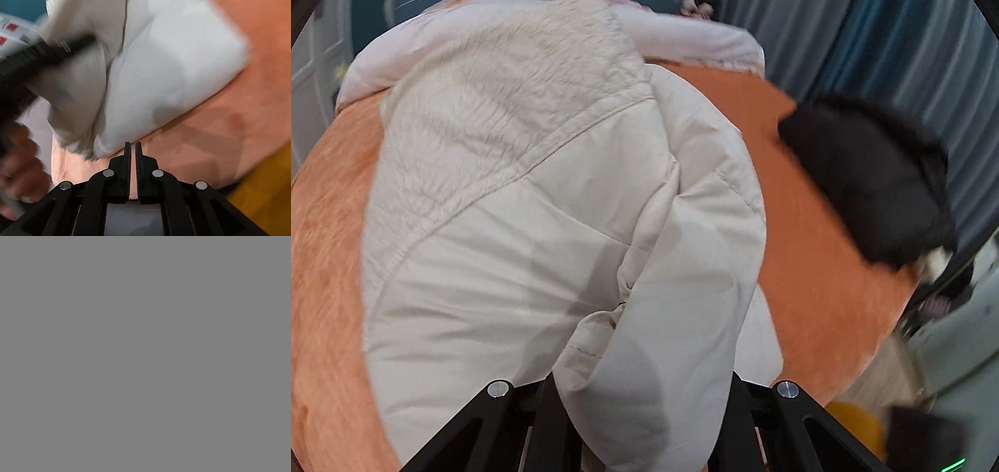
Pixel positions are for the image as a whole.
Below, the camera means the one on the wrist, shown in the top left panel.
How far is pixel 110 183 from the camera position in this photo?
7.4 cm

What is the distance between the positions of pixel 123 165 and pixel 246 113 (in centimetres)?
12.9

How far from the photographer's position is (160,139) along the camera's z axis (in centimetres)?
19.1

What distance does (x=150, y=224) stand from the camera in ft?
0.528

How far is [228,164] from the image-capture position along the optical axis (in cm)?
12.0

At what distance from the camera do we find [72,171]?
36.3 cm

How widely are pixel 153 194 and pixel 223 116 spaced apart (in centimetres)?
11.4

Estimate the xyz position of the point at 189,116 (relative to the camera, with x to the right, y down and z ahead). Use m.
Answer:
(0.055, -0.002, 0.168)

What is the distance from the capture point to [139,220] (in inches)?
6.94

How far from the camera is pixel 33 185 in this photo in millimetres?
100

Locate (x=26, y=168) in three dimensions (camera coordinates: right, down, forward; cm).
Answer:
(-12.0, 5.6, 9.8)

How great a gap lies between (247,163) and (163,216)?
0.107 metres

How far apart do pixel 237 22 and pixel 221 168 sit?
19.1 centimetres

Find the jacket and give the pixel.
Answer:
(168, 70)

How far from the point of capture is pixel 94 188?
0.064 meters

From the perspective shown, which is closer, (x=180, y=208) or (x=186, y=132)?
(x=180, y=208)

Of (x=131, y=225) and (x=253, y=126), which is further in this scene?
(x=131, y=225)

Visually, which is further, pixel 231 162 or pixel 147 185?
pixel 231 162
